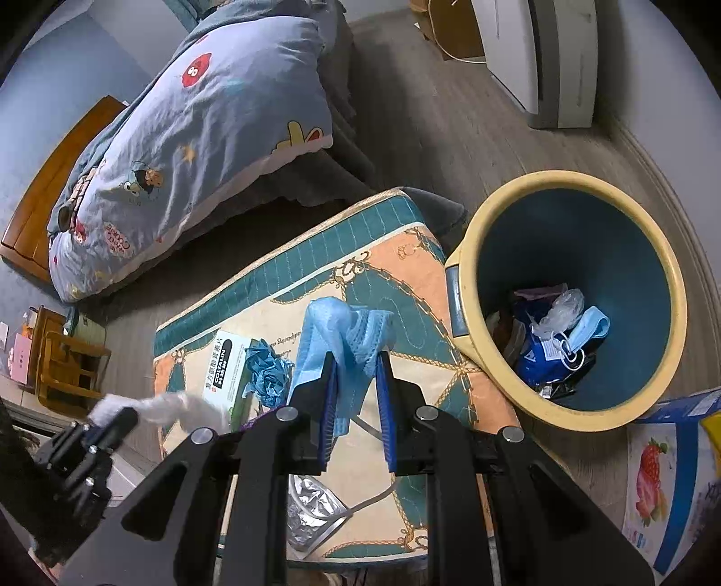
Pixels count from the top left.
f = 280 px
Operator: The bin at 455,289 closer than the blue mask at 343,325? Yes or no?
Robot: No.
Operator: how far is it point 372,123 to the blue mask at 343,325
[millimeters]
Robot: 903
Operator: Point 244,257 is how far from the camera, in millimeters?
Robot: 762
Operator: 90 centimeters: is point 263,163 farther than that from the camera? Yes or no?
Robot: No.
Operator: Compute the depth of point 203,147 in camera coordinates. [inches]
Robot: 14.8
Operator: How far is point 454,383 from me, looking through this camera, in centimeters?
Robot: 22.2
